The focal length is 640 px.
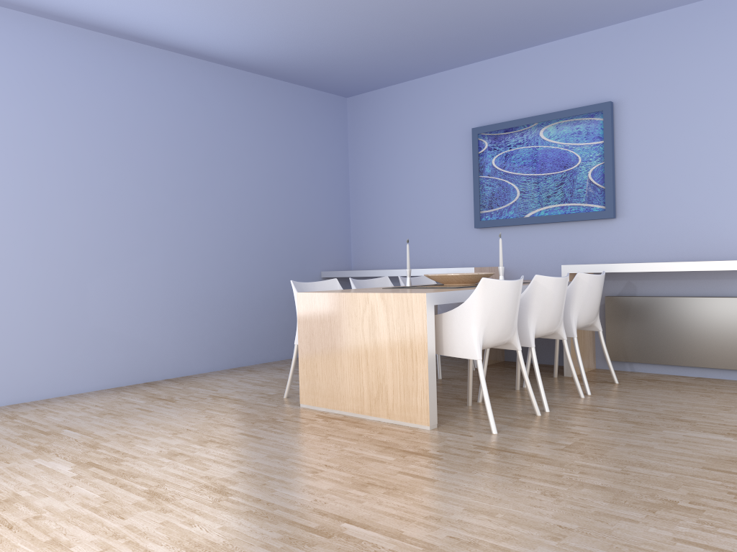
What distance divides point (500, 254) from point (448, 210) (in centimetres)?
197

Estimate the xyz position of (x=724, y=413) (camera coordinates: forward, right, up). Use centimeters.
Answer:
(351, 196, -76)

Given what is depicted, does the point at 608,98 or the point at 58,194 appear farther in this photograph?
the point at 608,98

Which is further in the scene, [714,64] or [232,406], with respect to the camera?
[714,64]

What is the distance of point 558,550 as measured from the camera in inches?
74.7

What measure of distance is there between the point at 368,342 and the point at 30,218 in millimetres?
2604

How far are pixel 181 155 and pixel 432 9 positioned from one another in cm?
234

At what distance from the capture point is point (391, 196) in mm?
6481

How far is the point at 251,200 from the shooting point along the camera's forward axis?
5.87 meters

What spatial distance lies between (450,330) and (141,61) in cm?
343

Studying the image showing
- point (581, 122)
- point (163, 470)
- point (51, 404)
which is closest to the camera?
point (163, 470)

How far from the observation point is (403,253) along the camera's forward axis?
640 centimetres

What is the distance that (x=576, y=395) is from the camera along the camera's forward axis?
4.10m

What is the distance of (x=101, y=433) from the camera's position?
3.46 metres

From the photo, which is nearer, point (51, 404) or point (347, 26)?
point (51, 404)

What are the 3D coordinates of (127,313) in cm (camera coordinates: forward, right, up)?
(496, -187, -29)

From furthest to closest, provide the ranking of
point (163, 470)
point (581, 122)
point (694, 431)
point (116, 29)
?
point (581, 122)
point (116, 29)
point (694, 431)
point (163, 470)

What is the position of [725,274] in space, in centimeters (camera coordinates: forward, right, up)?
(449, 251, 1)

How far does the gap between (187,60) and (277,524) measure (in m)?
4.37

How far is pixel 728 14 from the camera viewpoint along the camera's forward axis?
4434 mm

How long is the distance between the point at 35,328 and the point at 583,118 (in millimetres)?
4383

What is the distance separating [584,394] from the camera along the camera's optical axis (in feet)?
13.6

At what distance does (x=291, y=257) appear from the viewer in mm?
6225
